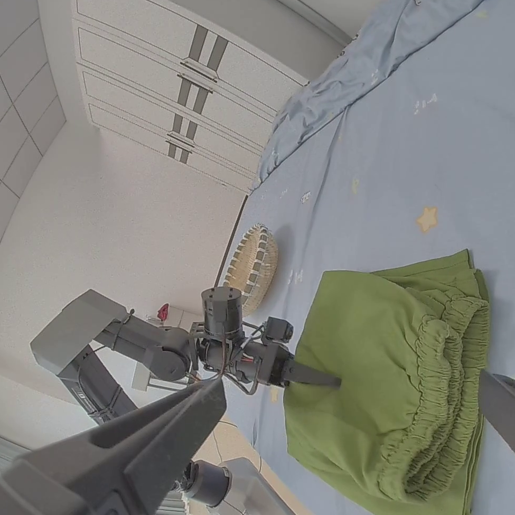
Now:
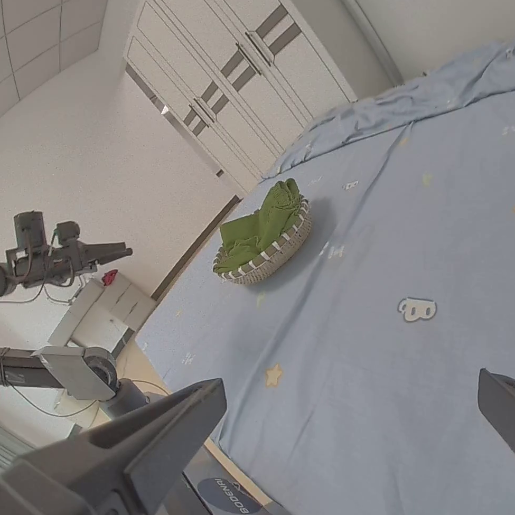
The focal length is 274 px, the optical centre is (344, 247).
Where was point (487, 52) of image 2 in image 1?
[399, 1]
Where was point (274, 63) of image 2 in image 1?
[219, 77]
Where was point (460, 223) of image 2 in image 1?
[374, 242]
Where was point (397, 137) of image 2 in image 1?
[336, 130]
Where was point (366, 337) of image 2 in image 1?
hidden
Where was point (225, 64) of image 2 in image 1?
[178, 95]
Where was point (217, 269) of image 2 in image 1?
hidden
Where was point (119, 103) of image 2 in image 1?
[107, 160]
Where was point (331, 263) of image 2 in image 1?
[295, 289]
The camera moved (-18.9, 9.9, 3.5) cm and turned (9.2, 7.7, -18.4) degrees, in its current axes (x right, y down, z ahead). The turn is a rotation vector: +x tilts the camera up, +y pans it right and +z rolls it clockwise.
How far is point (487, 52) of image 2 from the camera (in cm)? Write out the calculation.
In image 1: (399, 1)
Lens distortion: too large to triangulate
Estimated depth ≈ 68.4 cm
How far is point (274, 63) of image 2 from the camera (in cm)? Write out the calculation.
In image 1: (219, 77)
Lens distortion: too large to triangulate
Estimated depth ≈ 137.5 cm
